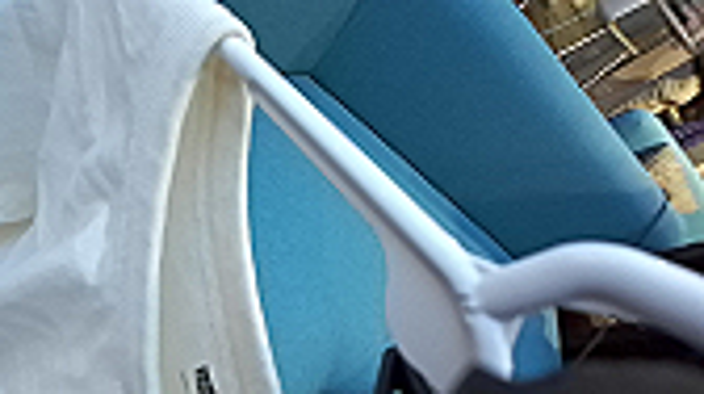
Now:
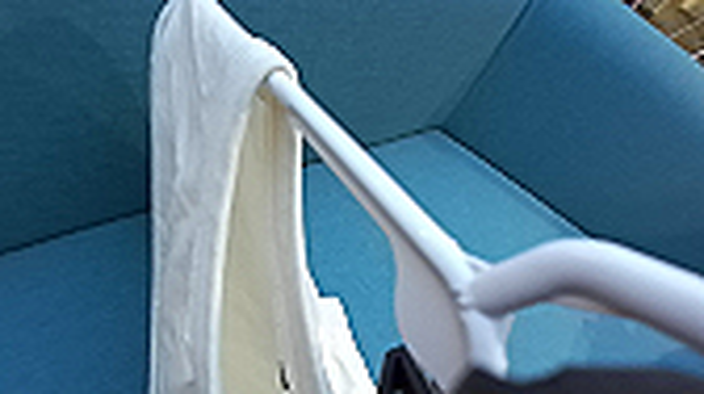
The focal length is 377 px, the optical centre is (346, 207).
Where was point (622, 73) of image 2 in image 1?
[476, 36]
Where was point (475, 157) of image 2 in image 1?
[343, 108]
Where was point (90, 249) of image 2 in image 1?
out of view
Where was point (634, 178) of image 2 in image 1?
[483, 142]
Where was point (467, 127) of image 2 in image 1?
[335, 75]
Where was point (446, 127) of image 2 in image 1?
[314, 73]
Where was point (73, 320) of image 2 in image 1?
out of view
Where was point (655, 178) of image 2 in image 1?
[500, 143]
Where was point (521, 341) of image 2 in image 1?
[352, 288]
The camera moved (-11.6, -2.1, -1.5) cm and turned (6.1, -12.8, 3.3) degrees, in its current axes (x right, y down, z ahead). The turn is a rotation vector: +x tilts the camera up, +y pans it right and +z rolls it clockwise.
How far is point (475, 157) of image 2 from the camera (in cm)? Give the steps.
Same point in image 1: (343, 108)
Lens distortion: small
Without the rotation = (343, 108) rotated by (-6.1, 12.8, -3.3) degrees = (423, 146)
Disparity in x = 423 - 475 = -52 px
Pixels from centre = 423 - 346 = 77 px
Depth = (focal length · move right - pixels from centre · move ahead) / disparity = (377 · (-11.6) - 77 · (-1.5)) / (-52) = (-4373.2 - (-115.5)) / (-52) = -4257.7 / (-52) = 81.9 cm
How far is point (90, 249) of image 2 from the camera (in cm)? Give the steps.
Same point in image 1: out of view, so can't triangulate
Depth by eye ≈ 39.7 cm
